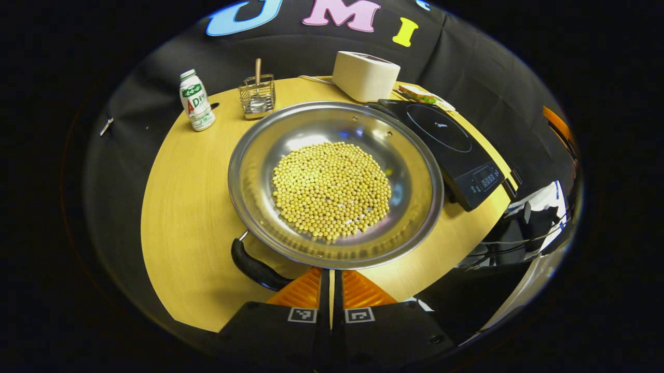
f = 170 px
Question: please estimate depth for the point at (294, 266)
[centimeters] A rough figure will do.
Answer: It's 18 cm away.

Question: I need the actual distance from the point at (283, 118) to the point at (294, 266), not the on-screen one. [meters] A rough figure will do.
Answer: Straight line: 0.22 m.

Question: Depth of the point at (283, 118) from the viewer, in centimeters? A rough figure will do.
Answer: It's about 21 cm away.

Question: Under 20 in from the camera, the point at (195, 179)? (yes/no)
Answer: Yes.

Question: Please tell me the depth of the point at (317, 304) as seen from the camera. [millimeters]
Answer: Close to 76 mm.

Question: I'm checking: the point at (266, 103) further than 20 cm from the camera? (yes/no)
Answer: Yes.

